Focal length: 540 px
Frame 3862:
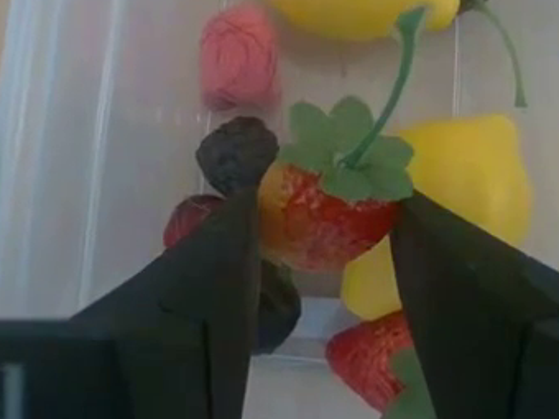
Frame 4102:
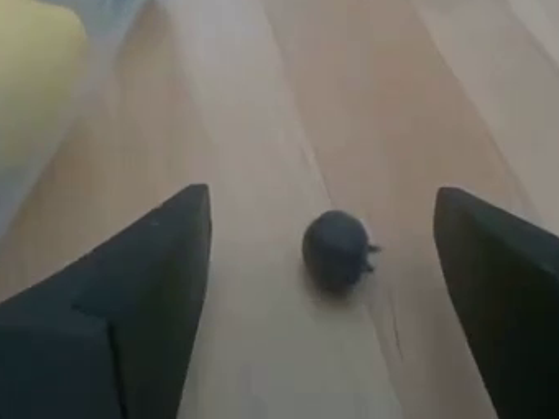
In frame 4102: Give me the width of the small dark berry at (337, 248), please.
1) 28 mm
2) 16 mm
2) 16 mm
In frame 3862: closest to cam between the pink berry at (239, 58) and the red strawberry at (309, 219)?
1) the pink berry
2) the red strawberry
2) the red strawberry
